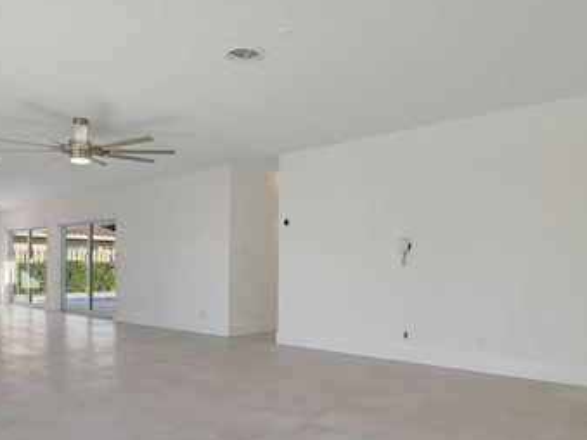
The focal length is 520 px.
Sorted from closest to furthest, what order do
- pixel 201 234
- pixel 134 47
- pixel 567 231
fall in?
pixel 134 47 < pixel 567 231 < pixel 201 234

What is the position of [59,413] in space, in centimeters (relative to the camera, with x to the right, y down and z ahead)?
(-176, 145, 364)

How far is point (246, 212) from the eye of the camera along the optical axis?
8.49 m

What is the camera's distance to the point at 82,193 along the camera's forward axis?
1108cm

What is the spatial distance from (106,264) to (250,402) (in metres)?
8.23

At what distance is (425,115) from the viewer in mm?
5792

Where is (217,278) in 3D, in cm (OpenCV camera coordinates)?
(-126, 95, 827)

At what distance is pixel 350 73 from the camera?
4472 mm

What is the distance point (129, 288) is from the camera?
32.2 ft

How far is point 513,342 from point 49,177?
7.69 meters

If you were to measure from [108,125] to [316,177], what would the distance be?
283cm

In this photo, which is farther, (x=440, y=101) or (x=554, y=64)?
(x=440, y=101)

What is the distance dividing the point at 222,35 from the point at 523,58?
2308mm

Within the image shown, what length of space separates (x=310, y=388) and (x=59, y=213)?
910cm

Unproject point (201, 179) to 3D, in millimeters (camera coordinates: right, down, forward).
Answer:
(-1561, -660, 8640)

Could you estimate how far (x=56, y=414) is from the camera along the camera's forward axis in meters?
3.59

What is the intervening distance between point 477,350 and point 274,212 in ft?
14.3

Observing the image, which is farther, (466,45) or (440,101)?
(440,101)

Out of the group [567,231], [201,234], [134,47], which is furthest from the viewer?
[201,234]

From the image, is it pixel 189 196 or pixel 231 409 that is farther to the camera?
pixel 189 196

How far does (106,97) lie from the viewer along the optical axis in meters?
4.80

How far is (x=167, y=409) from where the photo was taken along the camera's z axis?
3.83 metres

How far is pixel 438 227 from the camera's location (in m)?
6.07
